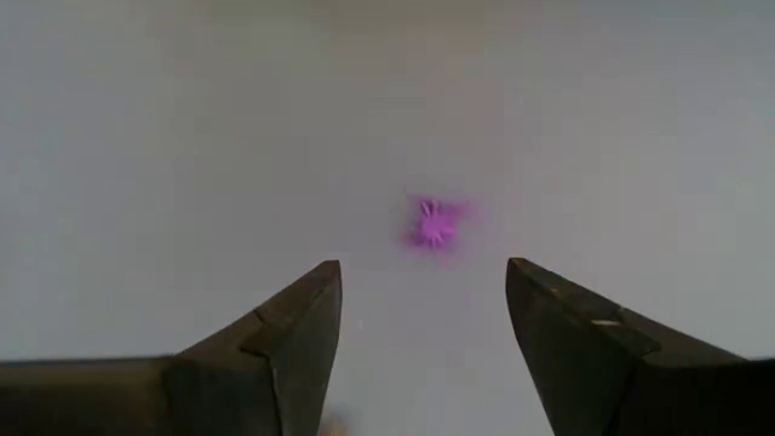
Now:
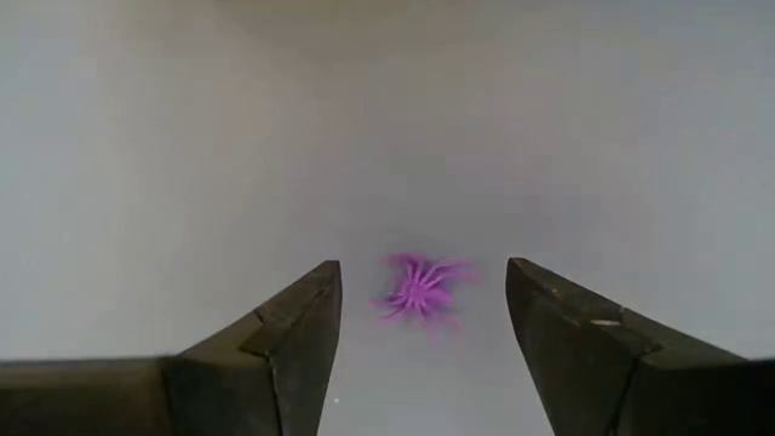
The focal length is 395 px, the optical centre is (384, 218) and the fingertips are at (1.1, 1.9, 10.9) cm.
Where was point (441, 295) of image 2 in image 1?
[455, 232]
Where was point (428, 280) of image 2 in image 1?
[443, 217]
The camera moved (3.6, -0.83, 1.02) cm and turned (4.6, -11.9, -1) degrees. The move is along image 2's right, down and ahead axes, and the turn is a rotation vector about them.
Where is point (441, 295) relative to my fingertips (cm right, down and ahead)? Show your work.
In image 1: (455, 232)
Lens distortion: small
With the camera's turn undone = (455, 232) rotated by (-4.6, 11.9, 1) degrees = (545, 268)
Parallax in x = 545 − 441 = 104 px
Pixels from centre = 545 − 384 = 161 px
Depth = (focal length × move right − pixels from centre × move ahead) ÷ parallax = (395 × 3.6 − 161 × 1.02) ÷ 104 = (1422 − 164.22) ÷ 104 = 1257.78 ÷ 104 = 12.1 cm
Right of the camera = (x − centre x) × depth ÷ focal length = (441 − 384) × 12.1 ÷ 395 = 1.7 cm
Down from the camera = (y − centre y) × depth ÷ focal length = (295 − 218) × 12.1 ÷ 395 = 2.4 cm
From the fingertips = (right, down, depth) − fingertips = (1.7, 2.4, 12.1) − (1.1, 1.9, 10.9) = (0.6, 0.5, 1.2) cm
Between the fingers? maybe
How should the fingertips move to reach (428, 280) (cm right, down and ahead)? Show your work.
In image 1: (443, 217)
Lens distortion: small
With the camera's turn undone = (443, 217) rotated by (-4.6, 11.9, 1) degrees = (531, 252)
Parallax in x = 531 − 428 = 103 px
Pixels from centre = 531 − 384 = 147 px
Depth = (focal length × move right − pixels from centre × move ahead) ÷ parallax = (395 × 3.6 − 147 × 1.02) ÷ 103 = (1422 − 149.94) ÷ 103 = 1272.06 ÷ 103 = 12.4 cm
Right of the camera = (x − centre x) × depth ÷ focal length = (428 − 384) × 12.4 ÷ 395 = 1.4 cm
Down from the camera = (y − centre y) × depth ÷ focal length = (280 − 218) × 12.4 ÷ 395 = 1.9 cm
From the fingertips = (right, down, depth) − fingertips = (1.4, 1.9, 12.4) − (1.1, 1.9, 10.9) = (0.3, 0.0, 1.5) cm
Between the fingers? maybe
